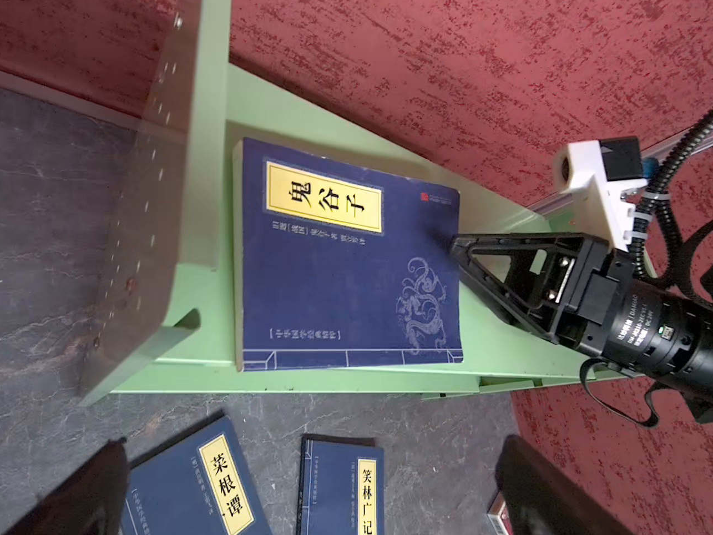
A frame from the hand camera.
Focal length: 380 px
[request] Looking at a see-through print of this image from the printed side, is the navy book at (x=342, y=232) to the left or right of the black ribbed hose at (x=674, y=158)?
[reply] Left.
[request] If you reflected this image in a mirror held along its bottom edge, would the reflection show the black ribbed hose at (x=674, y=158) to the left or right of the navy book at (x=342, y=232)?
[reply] Right.
